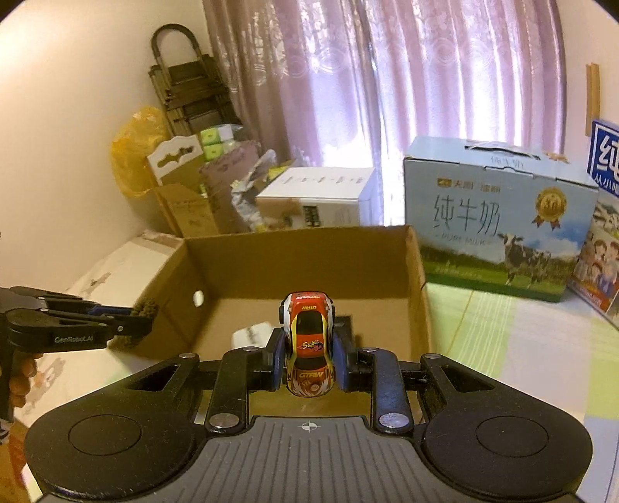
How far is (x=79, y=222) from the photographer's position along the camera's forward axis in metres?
1.161

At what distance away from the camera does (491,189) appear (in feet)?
0.940

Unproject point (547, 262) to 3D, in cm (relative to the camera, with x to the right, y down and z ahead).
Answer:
(32.4, -0.8, 29.6)

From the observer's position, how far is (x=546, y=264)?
299mm

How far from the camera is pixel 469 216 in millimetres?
323

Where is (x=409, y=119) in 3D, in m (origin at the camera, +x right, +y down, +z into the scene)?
(0.447, -0.661, 1.110)

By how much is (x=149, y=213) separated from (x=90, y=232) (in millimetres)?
386

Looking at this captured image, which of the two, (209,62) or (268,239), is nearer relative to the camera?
(268,239)

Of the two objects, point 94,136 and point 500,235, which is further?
point 94,136

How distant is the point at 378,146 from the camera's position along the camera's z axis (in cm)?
124.7

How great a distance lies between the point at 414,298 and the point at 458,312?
0.115m

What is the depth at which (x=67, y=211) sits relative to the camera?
1.087 meters

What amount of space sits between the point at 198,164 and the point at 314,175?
3.285 feet

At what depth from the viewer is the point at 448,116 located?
1015 mm

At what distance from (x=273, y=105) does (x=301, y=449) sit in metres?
1.690

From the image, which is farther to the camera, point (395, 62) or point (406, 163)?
point (395, 62)

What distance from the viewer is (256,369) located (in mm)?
89
